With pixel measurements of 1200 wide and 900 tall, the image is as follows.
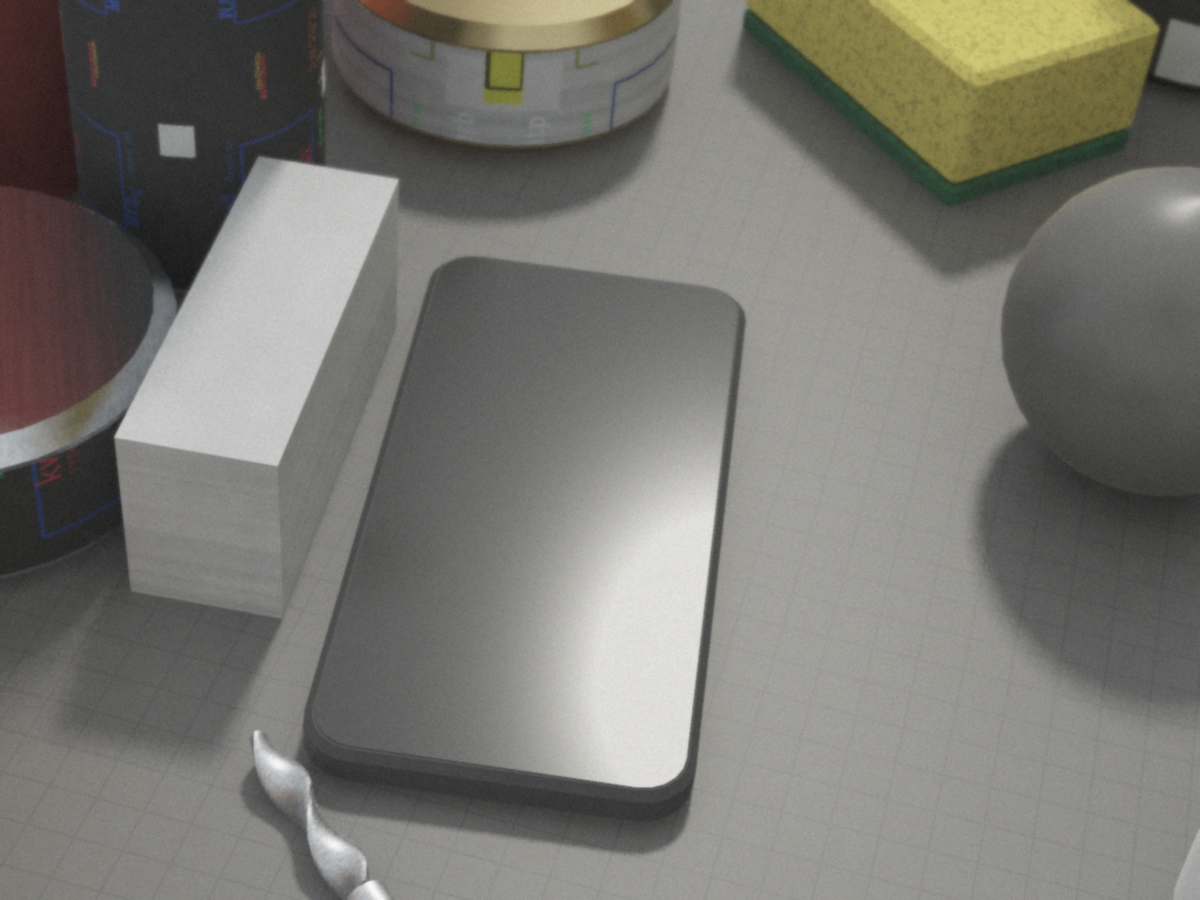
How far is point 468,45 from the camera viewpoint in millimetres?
487

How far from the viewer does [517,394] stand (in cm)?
43.5

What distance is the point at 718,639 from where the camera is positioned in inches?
15.79

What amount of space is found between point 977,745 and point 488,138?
0.642 ft

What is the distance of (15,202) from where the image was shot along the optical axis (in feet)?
1.396

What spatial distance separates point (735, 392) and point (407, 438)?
6.9 centimetres

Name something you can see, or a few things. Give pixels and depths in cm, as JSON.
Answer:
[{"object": "phone", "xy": [539, 546], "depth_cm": 40.4}, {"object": "block", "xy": [260, 389], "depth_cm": 38.5}]

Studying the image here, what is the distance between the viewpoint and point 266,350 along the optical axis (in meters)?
0.393

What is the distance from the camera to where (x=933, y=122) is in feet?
1.641

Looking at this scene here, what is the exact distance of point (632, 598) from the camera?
0.396 meters

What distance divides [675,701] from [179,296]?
155mm

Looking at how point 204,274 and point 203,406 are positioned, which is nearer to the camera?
point 203,406

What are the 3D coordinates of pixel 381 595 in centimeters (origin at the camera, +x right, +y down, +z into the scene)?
(-4.0, 2.7, 39.2)

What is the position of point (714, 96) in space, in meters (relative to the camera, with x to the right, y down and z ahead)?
(0.029, -0.088, 0.535)

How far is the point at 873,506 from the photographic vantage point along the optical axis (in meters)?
0.431

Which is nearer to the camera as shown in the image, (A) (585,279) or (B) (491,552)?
(B) (491,552)

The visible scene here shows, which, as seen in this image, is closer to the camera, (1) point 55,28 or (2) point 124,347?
(2) point 124,347

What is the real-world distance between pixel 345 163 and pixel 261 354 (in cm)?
12.2
